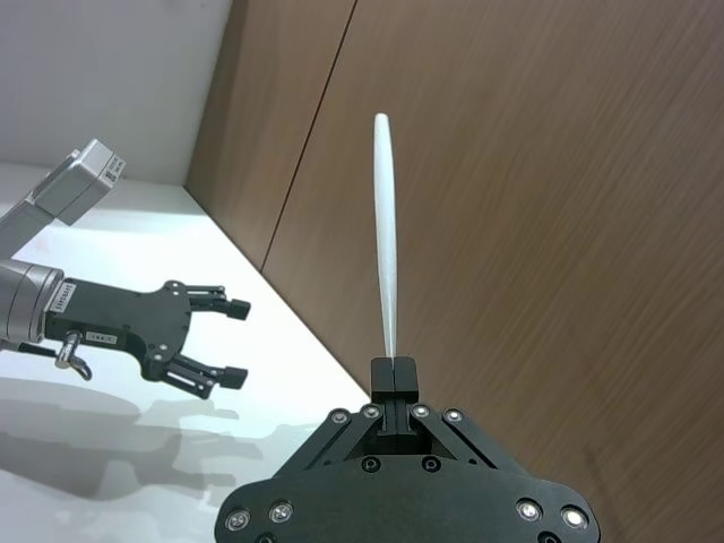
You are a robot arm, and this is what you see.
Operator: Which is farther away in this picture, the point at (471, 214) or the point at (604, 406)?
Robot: The point at (471, 214) is the more distant one.
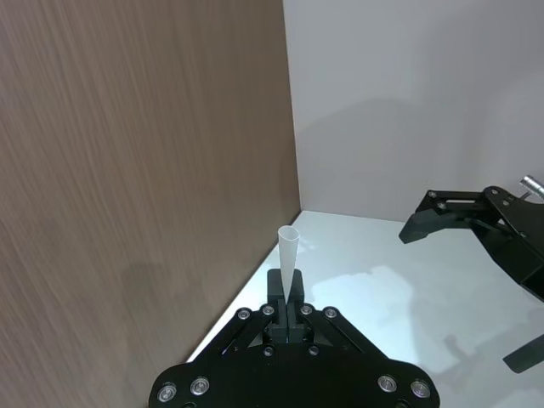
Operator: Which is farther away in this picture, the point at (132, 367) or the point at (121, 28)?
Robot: The point at (132, 367) is the more distant one.
